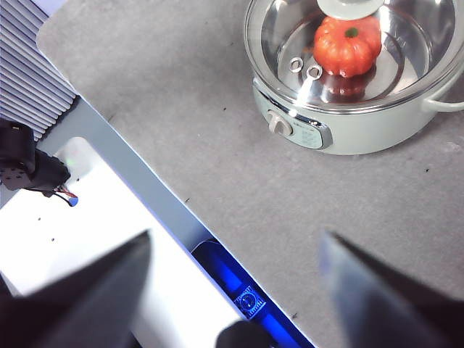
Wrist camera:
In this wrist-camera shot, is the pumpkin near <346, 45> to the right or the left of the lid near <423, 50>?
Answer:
left
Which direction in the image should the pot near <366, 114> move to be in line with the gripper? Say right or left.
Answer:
left
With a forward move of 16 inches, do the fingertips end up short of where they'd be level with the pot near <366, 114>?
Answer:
no
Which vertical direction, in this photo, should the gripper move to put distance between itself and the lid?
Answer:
down
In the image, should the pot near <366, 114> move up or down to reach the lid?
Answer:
up
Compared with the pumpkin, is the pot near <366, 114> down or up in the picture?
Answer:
down
